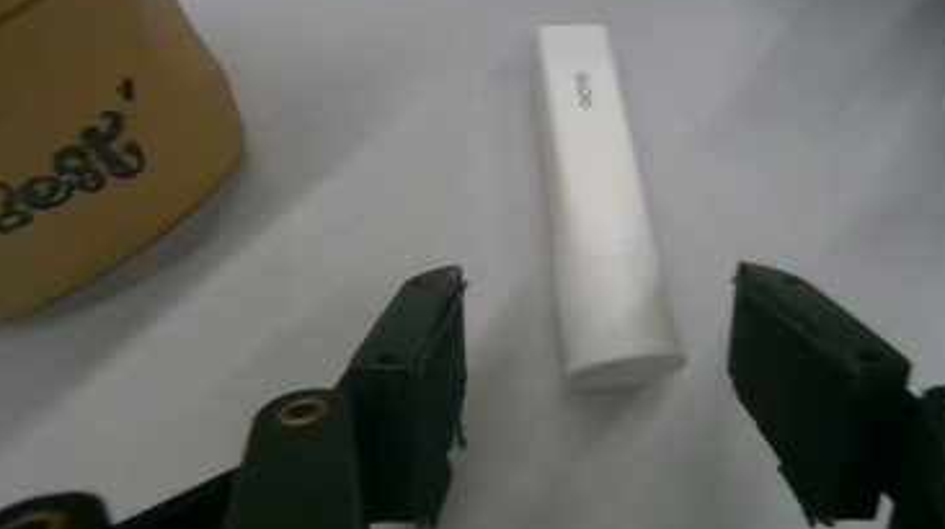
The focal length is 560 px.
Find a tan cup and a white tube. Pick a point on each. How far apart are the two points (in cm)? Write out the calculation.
Tan cup: pixel (114, 114), depth ≈ 9.8 cm
White tube: pixel (620, 344), depth ≈ 10.7 cm
Difference in the image plane ≈ 9.9 cm
Depth difference = 10.7 − 9.8 = 0.9 cm
Straight-line distance = √(difference in the image plane² + depth difference²) = √(9.9² + 0.9²) = 9.9 cm
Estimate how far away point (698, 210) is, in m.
0.146
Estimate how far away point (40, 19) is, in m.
0.082
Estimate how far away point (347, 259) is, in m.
0.132
